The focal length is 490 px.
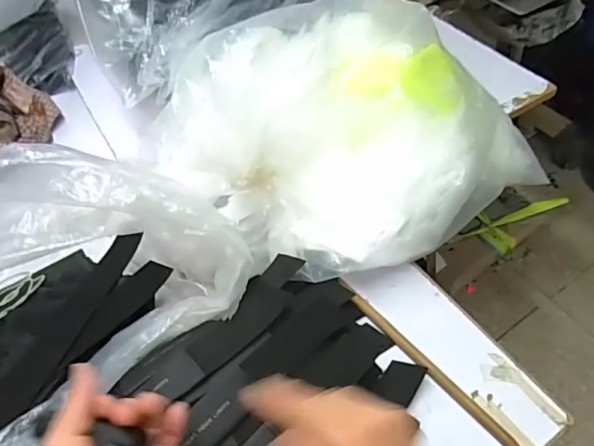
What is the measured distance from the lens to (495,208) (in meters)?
1.452

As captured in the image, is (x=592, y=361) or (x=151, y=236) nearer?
(x=151, y=236)

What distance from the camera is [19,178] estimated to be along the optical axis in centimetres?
49.9

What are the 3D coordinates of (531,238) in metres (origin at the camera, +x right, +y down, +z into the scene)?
(0.715, 0.048, 1.445)

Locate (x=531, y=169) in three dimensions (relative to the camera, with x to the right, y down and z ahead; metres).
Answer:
(0.325, -0.075, 0.657)

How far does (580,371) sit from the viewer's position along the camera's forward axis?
44.84 inches

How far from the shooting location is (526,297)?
1310 millimetres

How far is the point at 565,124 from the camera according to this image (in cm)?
151.5

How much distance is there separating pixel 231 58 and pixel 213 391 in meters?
0.348

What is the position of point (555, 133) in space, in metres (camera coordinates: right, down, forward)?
(0.839, -0.292, 1.534)

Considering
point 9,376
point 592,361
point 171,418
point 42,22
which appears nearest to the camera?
point 171,418

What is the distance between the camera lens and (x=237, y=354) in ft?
1.521

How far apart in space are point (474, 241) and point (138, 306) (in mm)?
1064

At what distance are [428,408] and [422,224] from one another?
0.623ft

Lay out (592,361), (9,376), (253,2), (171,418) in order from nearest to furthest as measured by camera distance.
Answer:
1. (171,418)
2. (9,376)
3. (253,2)
4. (592,361)

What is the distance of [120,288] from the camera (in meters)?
0.565

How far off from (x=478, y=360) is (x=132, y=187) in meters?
0.380

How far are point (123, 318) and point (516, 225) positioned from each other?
1170 mm

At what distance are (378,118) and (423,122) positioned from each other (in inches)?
1.97

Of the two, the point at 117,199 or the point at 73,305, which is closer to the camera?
the point at 117,199

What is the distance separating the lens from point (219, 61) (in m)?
0.549

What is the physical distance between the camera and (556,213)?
1.542 m

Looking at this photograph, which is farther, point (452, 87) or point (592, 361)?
point (592, 361)
